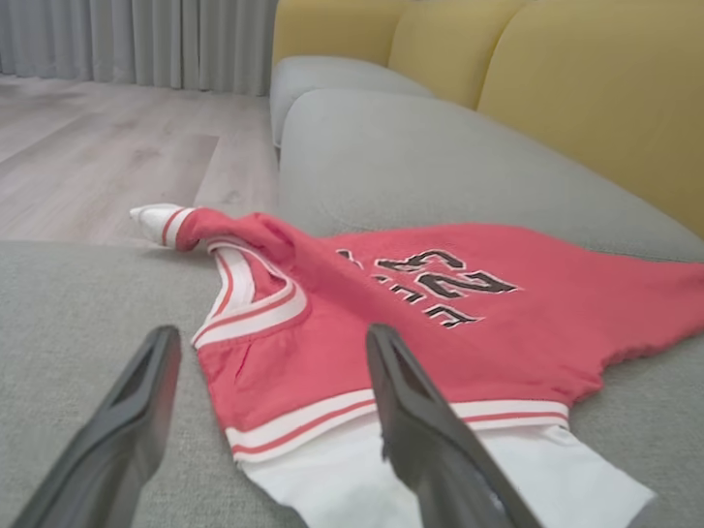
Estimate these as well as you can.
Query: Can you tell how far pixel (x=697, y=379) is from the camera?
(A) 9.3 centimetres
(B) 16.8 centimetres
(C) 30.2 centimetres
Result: C
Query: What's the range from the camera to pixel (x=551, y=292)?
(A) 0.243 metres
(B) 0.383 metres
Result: B
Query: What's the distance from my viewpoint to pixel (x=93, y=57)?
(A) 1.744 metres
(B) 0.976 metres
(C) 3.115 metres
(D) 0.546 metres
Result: C
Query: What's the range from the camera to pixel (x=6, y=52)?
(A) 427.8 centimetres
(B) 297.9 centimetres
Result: B
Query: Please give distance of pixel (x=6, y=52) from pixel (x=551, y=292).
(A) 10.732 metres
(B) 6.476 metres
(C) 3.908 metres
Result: C
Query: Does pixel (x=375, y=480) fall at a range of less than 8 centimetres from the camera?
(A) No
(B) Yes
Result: A
